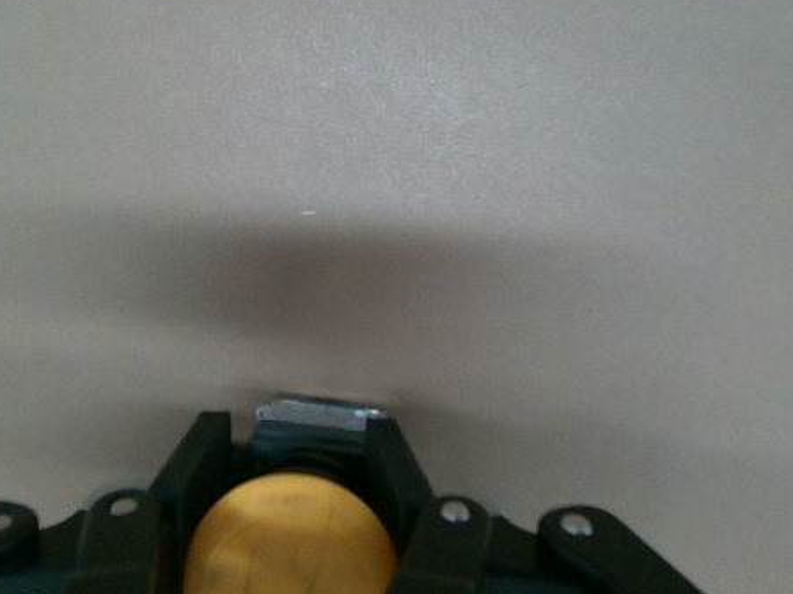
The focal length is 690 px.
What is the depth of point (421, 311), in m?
0.20
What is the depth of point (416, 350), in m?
0.20
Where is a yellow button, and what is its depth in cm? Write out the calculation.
Position in the image: (291, 554)
Opposite edges: (188, 551), (394, 551)
Size in pixels = 394 - 188 = 206 px
True size ≈ 3.6 cm
Depth = focal length * true size / size in pixels = 690 * 3.6 / 206 = 12.1 cm
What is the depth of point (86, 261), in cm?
20.6
